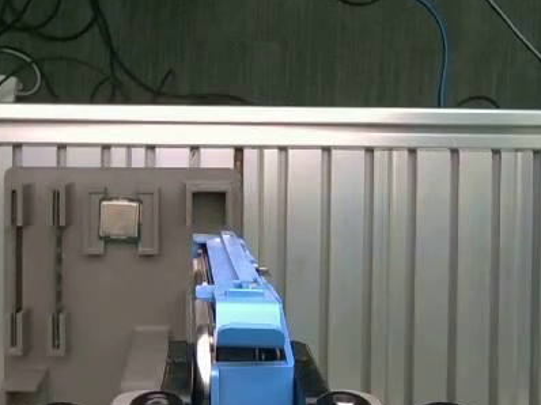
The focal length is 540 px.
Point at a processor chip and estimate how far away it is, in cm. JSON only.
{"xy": [118, 219], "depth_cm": 46.6}
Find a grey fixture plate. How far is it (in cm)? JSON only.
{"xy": [65, 273], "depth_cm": 47.5}
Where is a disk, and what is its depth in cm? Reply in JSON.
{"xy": [242, 347], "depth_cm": 13.8}
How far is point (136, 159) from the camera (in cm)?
48.6
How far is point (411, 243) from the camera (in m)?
0.49
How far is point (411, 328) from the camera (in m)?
0.49
